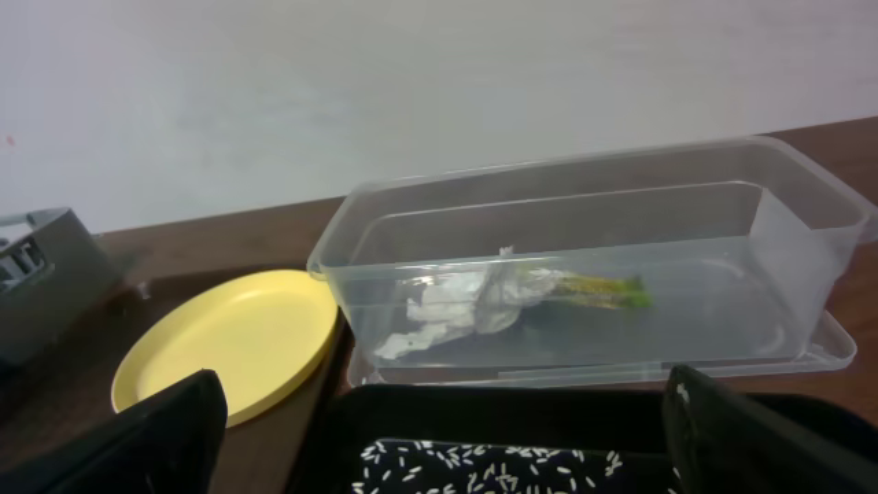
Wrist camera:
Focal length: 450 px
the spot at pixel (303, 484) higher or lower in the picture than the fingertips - lower
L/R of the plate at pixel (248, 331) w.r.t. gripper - left
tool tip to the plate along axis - 26.1 centimeters
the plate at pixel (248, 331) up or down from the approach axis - down
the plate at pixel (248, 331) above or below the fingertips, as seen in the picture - above
